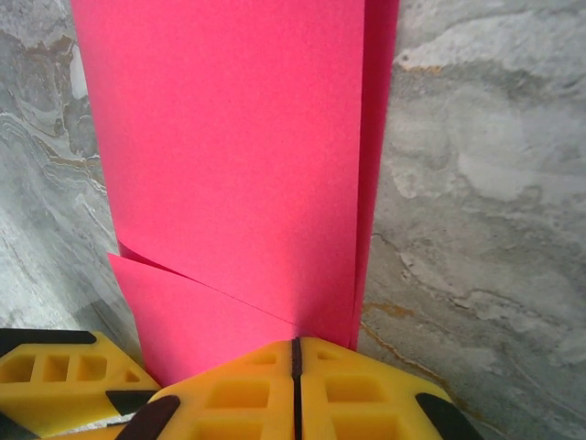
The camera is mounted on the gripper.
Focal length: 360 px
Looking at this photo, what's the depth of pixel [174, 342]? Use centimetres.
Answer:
About 13.3 centimetres from the camera.
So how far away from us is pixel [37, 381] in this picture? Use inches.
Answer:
It's about 5.1 inches away.
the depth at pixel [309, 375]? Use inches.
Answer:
It's 2.7 inches away.
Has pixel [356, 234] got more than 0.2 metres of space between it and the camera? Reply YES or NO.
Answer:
NO.
